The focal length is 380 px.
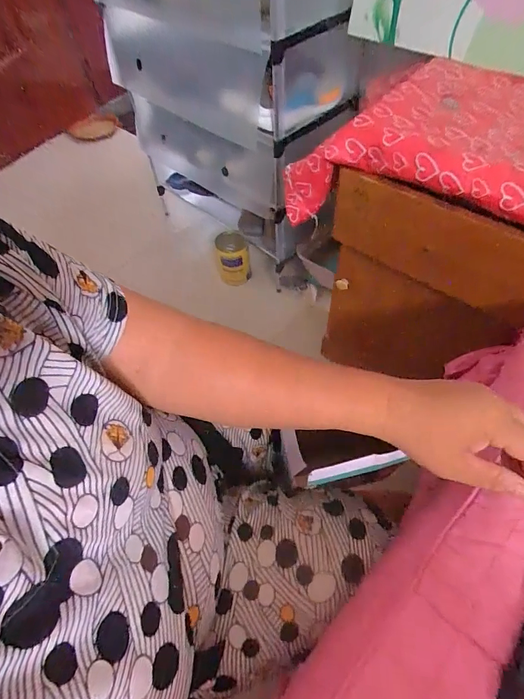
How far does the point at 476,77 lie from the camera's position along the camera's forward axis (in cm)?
63.0

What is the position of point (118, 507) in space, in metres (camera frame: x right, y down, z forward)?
(-0.094, 0.104, 0.249)

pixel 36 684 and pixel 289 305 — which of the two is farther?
pixel 289 305

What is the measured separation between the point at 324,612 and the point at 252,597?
68 mm

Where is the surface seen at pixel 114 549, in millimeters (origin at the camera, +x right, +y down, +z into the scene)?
(-96, 130, 247)

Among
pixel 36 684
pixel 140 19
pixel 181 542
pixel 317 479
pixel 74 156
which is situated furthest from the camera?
pixel 74 156

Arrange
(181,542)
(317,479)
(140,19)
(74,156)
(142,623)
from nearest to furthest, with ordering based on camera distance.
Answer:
1. (142,623)
2. (181,542)
3. (317,479)
4. (140,19)
5. (74,156)

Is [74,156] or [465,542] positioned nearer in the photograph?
[465,542]

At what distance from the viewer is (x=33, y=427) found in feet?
0.69

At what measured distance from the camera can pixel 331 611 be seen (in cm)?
35.3

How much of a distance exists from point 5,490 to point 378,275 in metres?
0.63

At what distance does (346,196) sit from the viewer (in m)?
0.61

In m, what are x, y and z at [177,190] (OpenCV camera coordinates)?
(-0.290, -0.545, 1.300)

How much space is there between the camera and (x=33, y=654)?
0.599 feet

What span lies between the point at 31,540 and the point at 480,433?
0.29 metres

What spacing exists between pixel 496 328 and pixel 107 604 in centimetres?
59.0

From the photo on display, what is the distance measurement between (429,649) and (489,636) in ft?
0.15

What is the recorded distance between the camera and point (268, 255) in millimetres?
1133

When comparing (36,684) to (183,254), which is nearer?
(36,684)

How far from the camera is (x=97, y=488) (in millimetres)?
237

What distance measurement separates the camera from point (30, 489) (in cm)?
20.4

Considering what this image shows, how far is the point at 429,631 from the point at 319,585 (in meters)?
0.10

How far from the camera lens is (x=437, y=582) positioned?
0.31 metres
